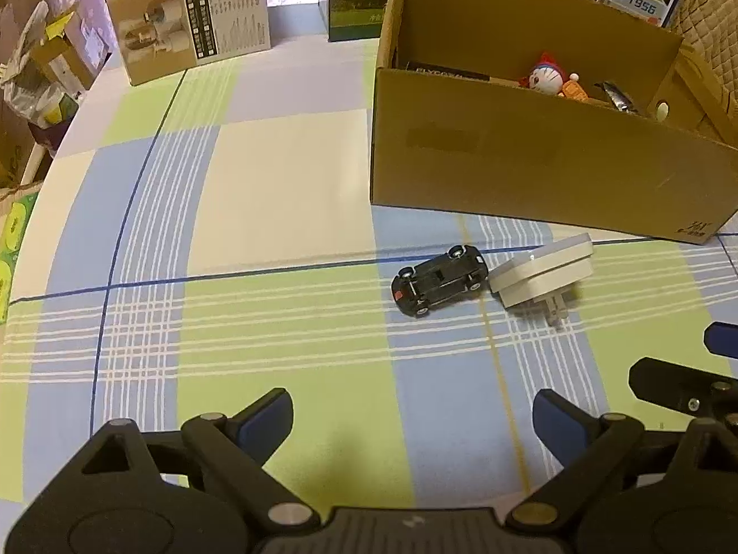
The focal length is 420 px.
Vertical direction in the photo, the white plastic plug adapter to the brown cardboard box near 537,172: up.
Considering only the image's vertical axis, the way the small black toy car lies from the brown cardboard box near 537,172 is down.
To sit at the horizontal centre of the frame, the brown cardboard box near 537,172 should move left.
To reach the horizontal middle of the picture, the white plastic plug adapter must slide left.
